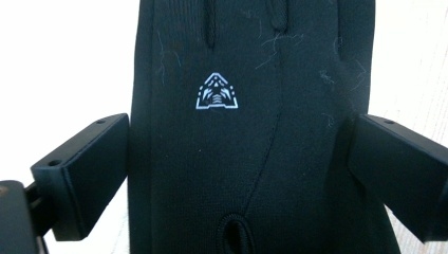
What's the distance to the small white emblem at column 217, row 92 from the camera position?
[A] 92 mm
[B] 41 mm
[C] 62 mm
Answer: A
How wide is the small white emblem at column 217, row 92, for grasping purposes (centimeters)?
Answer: 1.4 cm
